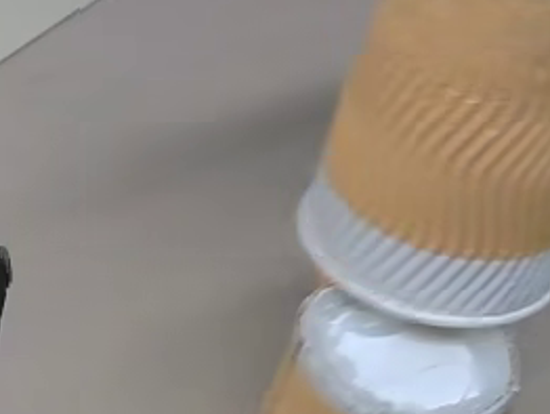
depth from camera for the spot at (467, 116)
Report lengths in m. 0.158 m
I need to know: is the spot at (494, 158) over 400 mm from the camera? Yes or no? no
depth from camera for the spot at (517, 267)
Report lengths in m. 0.177 m
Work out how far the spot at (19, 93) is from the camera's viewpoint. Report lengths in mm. 393 mm
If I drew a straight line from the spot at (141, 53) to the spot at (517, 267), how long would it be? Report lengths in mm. 305 mm
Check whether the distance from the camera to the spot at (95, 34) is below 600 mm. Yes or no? yes
